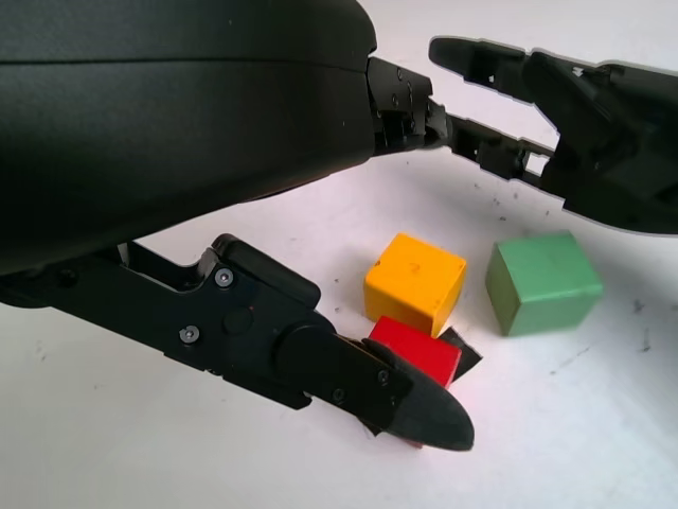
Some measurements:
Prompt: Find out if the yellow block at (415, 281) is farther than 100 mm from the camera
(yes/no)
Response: Yes

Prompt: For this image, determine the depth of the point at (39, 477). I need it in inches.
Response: Somewhere near 9.7 in.

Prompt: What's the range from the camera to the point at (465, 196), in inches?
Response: It's about 12.5 in away.

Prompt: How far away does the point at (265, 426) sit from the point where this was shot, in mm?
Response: Roughly 253 mm.

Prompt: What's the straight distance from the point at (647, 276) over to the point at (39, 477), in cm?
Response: About 40.3 cm.

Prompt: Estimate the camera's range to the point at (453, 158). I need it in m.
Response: I'd say 0.336 m.

